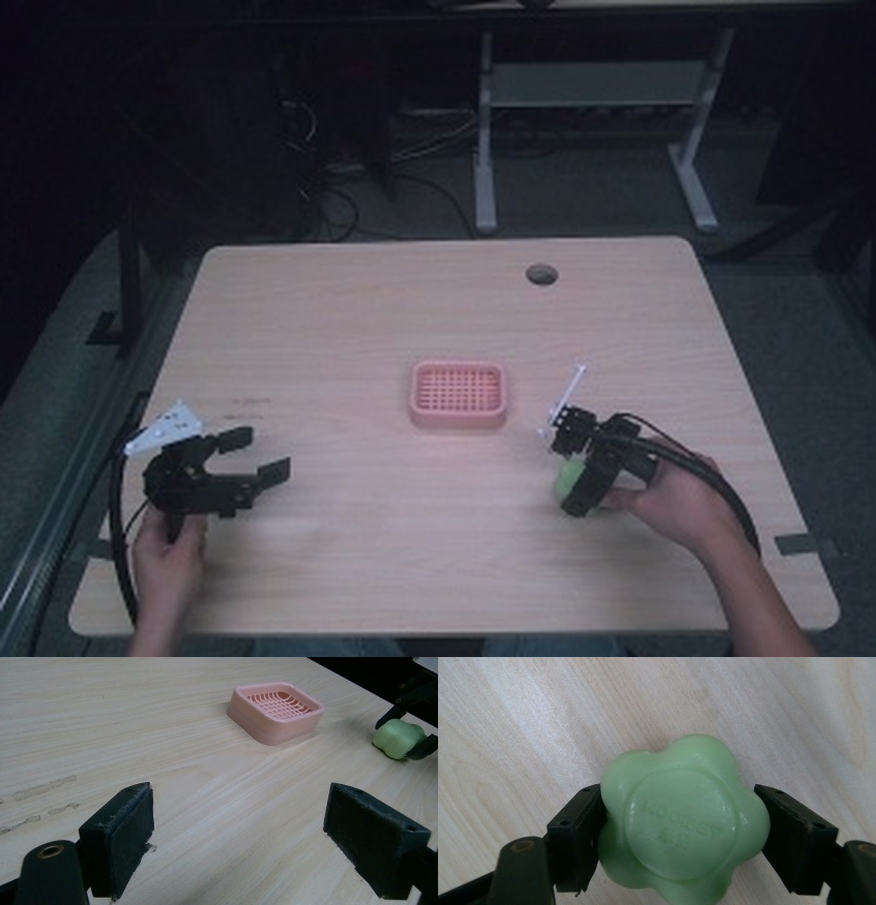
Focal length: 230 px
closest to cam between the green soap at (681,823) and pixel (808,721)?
The green soap at (681,823), it seems.
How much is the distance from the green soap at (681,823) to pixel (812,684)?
My estimate is 9.5 cm.
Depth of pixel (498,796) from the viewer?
The camera is 11.4 cm from pixel (498,796).
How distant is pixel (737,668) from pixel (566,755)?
Close to 9.1 cm.
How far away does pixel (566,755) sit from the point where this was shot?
That's 11.1 cm.
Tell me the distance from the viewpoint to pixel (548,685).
Around 10.6 cm.
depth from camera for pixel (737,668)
10.2 cm.
